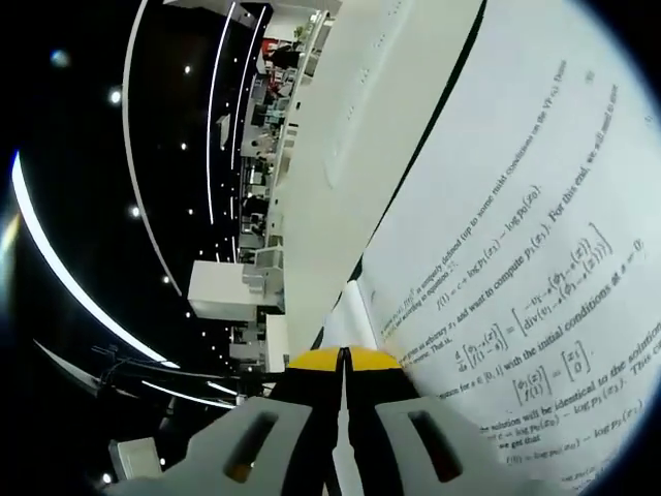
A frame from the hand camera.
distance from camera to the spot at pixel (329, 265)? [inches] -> ~8.5 inches
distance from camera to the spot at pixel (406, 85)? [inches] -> ~3.9 inches
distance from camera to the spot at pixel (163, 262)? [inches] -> ~111.3 inches
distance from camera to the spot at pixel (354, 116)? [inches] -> ~6.9 inches
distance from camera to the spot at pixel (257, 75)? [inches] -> ~127.3 inches
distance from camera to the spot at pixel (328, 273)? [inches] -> ~8.6 inches
